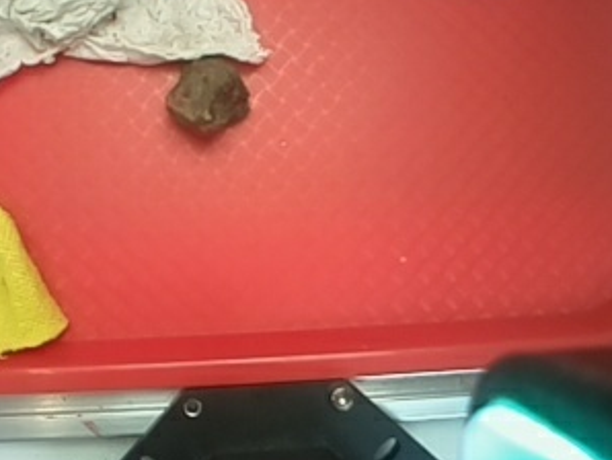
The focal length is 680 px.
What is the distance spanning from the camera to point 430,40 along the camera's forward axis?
324 millimetres

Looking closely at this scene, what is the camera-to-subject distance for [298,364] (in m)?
0.290

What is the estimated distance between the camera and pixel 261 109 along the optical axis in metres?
0.311

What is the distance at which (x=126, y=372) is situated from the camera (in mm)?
280

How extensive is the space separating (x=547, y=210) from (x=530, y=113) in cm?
4.6

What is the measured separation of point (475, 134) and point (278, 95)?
9.4 cm

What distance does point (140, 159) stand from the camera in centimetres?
30.2

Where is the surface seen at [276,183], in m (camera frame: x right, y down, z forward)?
(-0.013, -0.021, 0.311)

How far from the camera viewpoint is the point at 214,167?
30.7cm

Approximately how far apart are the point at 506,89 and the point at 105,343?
0.220 m

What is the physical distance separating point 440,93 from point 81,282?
0.187 metres

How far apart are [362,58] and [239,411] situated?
0.169 m

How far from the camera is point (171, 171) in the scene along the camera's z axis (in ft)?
0.998

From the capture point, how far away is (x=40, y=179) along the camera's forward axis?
0.296 m

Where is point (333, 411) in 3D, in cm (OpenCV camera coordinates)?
(1.2, 7.6, 28.8)

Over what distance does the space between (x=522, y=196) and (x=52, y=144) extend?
219mm

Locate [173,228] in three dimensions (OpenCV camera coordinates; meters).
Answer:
(-0.059, 0.000, 0.303)

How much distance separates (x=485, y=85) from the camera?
32.7 cm
